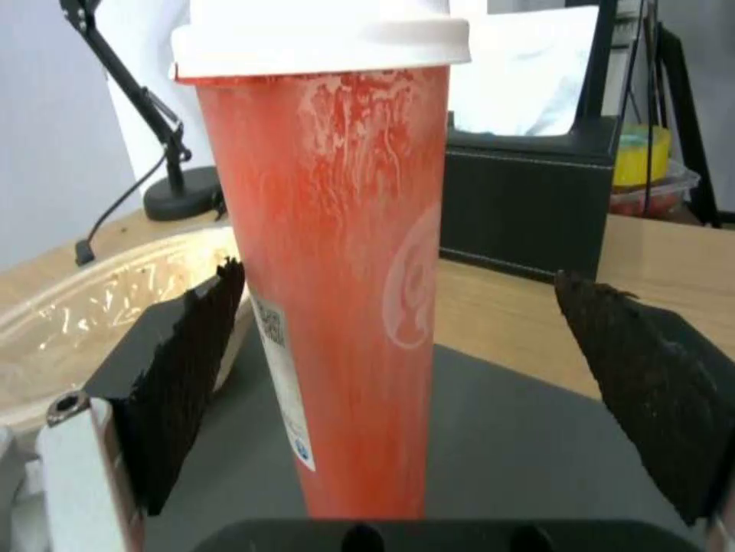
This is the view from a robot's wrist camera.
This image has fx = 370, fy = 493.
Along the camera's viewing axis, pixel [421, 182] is 3.9 inches out.
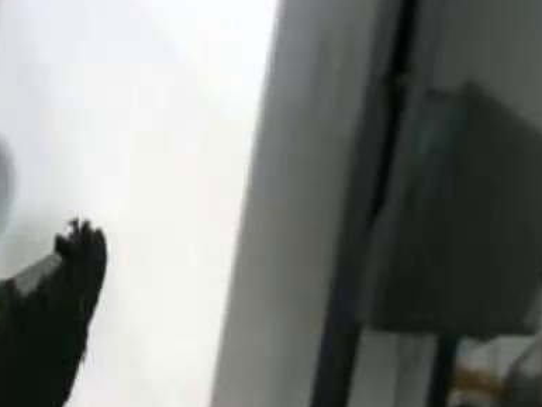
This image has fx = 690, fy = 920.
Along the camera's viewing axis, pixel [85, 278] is 4.4 inches out.
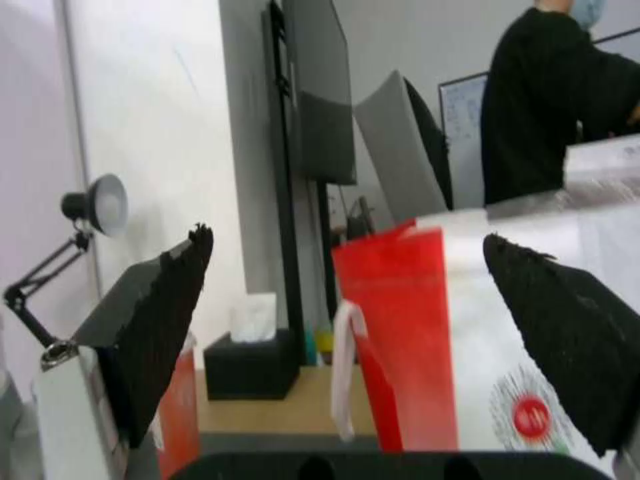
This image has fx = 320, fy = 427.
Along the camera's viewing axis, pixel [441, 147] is 78.0 inches out.
